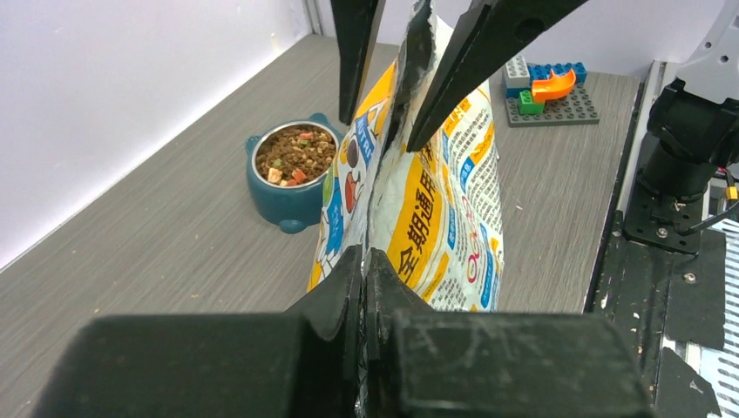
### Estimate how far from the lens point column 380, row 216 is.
Approximately 7 in.

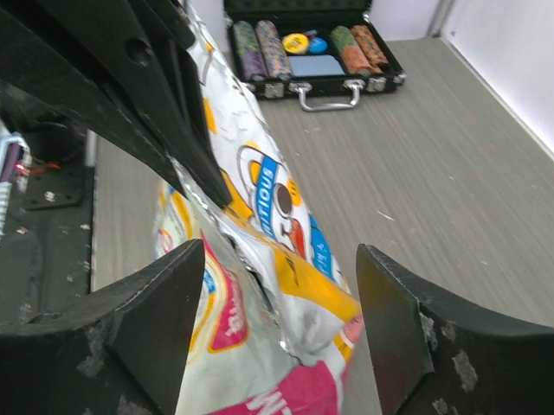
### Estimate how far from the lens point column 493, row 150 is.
Approximately 24 in.

